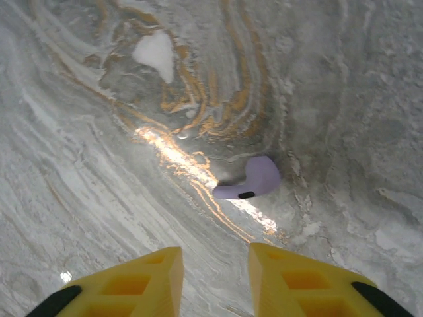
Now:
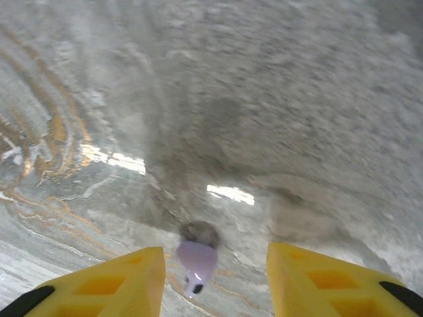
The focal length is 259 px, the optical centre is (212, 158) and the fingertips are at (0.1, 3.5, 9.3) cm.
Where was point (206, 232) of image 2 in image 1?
[317, 223]
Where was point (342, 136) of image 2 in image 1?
out of view
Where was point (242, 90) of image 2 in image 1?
[414, 119]
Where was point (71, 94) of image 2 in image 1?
[269, 77]
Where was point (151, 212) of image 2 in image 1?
[279, 191]
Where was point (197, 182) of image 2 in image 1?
[333, 179]
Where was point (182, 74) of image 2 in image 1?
[370, 90]
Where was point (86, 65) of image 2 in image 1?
[294, 59]
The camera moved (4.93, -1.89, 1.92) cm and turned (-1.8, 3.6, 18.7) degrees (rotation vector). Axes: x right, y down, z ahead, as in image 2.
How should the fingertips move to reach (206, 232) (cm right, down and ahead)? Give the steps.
Match in image 1: (317, 223)
Lens distortion: small
Without the rotation = (317, 223) rotated by (1.8, -3.6, -18.7) degrees = (312, 180)
Shift in x = 312 - 206 = 106 px
Pixels from centre = 312 - 212 = 100 px
Depth = (focal length * move right - pixels from centre * move ahead) / shift = (259 * 4.93 - 100 * 1.92) / 106 = (1276.87 - 192) / 106 = 1084.87 / 106 = 10.2 cm
Right of the camera = (x - centre x) * depth / focal length = (206 - 212) * 10.2 / 259 = -0.2 cm
Down from the camera = (y - centre y) * depth / focal length = (232 - 158) * 10.2 / 259 = 2.9 cm
Offset = (right, down, depth) - fingertips = (-0.2, 2.9, 10.2) - (0.1, 3.5, 9.3) = (-0.3, -0.6, 0.9) cm
Between the fingers? maybe
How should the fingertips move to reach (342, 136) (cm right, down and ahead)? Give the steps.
Match in image 1: out of view, so can't triangulate
Estimated depth ≈ 7.9 cm
Right of the camera = (x - centre x) * depth / focal length = (342 - 212) * 7.9 / 259 = 4.0 cm
Down from the camera = (y - centre y) * depth / focal length = (136 - 158) * 7.9 / 259 = -0.7 cm
Offset = (right, down, depth) - fingertips = (4.0, -0.7, 7.9) - (0.1, 3.5, 9.3) = (3.9, -4.2, -1.4) cm
Between the fingers? no
